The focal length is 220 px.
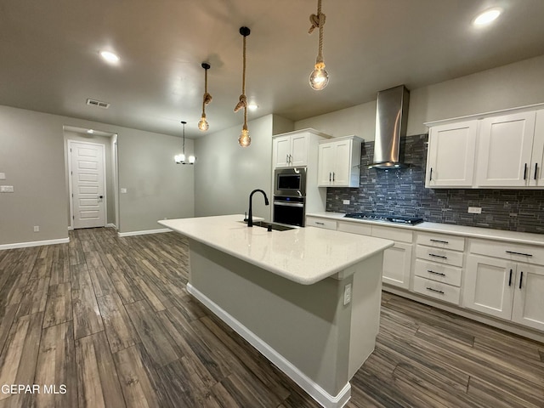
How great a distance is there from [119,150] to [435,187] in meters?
6.41

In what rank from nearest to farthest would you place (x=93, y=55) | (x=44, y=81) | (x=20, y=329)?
(x=20, y=329) → (x=93, y=55) → (x=44, y=81)

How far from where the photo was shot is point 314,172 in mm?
3830

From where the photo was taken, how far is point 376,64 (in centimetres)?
248

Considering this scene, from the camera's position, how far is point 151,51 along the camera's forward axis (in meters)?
2.33

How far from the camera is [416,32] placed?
196cm

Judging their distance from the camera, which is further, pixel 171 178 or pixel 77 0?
pixel 171 178

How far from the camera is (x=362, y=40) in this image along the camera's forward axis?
210 cm

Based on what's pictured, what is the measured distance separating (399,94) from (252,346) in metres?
3.46

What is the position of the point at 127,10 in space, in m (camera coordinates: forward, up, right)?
(1.80, 1.57, -1.18)

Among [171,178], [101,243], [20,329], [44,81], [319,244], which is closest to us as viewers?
[319,244]

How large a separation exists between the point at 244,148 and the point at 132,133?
9.95ft

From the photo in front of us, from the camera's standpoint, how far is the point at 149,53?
2.37m

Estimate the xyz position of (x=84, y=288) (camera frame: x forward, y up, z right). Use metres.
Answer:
(2.81, -1.07, -2.38)

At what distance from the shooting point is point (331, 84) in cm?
300

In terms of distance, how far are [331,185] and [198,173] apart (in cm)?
425

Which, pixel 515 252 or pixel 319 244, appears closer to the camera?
pixel 319 244

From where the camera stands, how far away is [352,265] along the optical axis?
4.30ft

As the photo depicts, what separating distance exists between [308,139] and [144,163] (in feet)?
14.7

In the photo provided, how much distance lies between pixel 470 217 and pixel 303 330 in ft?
8.57

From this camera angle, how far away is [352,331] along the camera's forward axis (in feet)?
4.88

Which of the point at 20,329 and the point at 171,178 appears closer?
the point at 20,329

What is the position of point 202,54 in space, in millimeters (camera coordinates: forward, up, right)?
(2379, 1602, -744)
